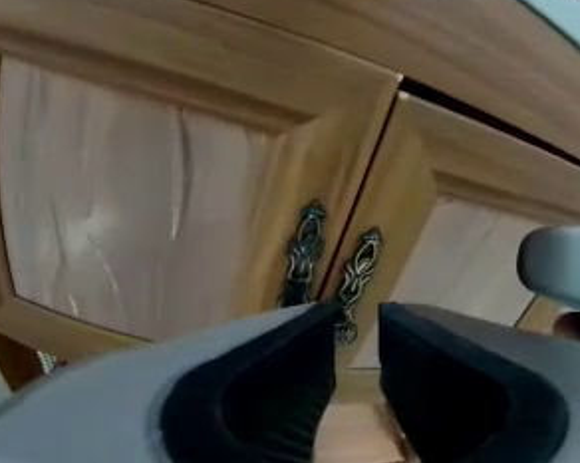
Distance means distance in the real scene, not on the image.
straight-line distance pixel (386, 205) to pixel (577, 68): 7 inches.
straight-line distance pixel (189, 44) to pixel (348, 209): 5 inches.
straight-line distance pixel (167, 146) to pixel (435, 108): 6 inches.
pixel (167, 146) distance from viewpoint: 6 inches.
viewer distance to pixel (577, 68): 5 inches.
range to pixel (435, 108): 5 inches.
